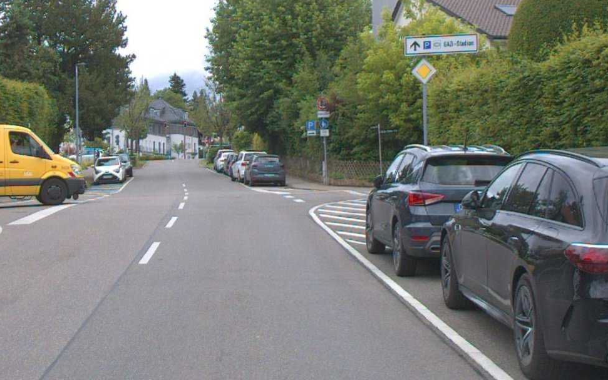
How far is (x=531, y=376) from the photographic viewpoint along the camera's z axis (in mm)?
7142

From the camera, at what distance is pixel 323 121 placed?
48783 millimetres

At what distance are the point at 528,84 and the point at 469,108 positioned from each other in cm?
471

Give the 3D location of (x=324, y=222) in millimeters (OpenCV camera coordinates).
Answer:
(413, 623, 20586)

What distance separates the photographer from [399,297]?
10.6 metres

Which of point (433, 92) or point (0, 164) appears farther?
point (0, 164)

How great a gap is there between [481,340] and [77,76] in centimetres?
5055

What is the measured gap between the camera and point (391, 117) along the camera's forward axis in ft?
149

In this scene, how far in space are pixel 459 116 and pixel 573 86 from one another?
26.4 feet

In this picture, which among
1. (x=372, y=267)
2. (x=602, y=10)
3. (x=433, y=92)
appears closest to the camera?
(x=372, y=267)

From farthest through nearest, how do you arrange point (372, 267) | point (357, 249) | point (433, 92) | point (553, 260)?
point (433, 92) → point (357, 249) → point (372, 267) → point (553, 260)

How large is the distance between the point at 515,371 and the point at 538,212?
109cm

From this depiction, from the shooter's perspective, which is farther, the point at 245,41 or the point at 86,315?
the point at 245,41

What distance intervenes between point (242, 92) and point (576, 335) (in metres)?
63.8

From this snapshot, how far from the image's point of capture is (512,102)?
19.2 meters

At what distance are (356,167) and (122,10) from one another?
23.7 metres

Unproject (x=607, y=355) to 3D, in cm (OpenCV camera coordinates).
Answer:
(176, 91, 606)

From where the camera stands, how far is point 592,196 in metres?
6.66

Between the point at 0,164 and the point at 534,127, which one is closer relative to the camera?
the point at 534,127

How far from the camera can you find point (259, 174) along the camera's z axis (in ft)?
162

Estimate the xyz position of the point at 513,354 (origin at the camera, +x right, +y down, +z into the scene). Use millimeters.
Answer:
(1581, 1185, 7834)

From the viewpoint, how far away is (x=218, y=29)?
67.9 meters

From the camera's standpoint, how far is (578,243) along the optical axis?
20.5 ft
